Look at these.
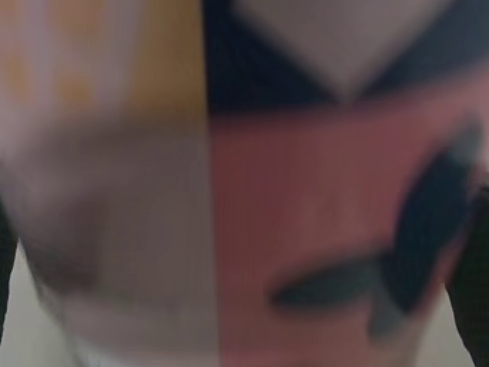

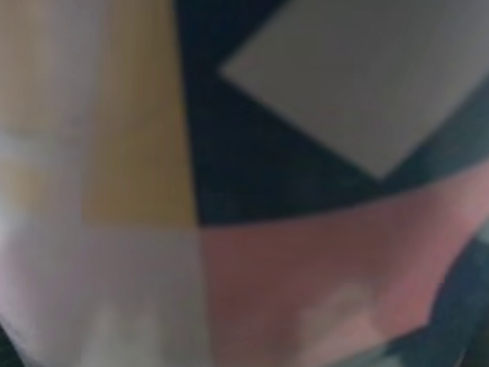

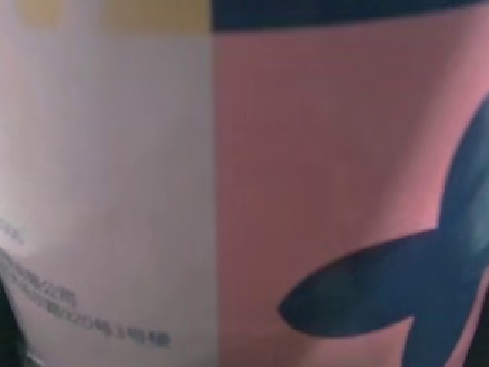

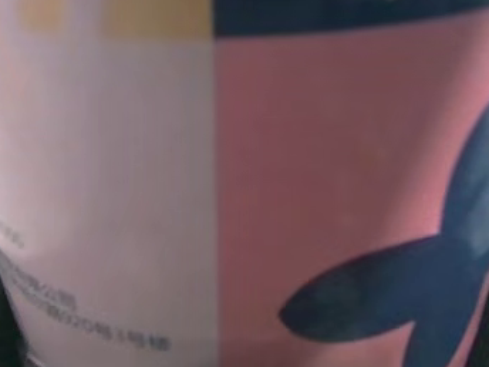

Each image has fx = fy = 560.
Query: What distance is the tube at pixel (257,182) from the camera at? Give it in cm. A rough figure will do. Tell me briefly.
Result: The tube at pixel (257,182) sits 5 cm from the camera.
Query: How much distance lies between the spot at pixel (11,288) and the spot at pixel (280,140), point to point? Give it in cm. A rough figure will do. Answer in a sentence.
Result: A straight line from the spot at pixel (11,288) to the spot at pixel (280,140) would be 3 cm long.
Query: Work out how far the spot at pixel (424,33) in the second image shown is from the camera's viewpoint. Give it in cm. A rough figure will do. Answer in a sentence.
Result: The camera is separated from the spot at pixel (424,33) in the second image shown by 4 cm.
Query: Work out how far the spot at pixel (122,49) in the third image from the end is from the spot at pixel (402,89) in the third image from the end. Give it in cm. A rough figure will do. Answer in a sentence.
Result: The distance from the spot at pixel (122,49) in the third image from the end to the spot at pixel (402,89) in the third image from the end is 2 cm.
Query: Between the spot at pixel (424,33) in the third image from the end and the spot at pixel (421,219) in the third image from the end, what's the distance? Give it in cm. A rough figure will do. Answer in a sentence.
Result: A straight line from the spot at pixel (424,33) in the third image from the end to the spot at pixel (421,219) in the third image from the end would be 2 cm long.
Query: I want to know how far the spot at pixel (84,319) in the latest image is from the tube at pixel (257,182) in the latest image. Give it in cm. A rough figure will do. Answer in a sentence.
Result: The spot at pixel (84,319) in the latest image and the tube at pixel (257,182) in the latest image sit about 2 cm from each other.
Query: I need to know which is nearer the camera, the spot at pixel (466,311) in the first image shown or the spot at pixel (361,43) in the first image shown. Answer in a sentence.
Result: Comparing how far the spot at pixel (466,311) in the first image shown and the spot at pixel (361,43) in the first image shown are from the camera, the nearer is the spot at pixel (361,43) in the first image shown.
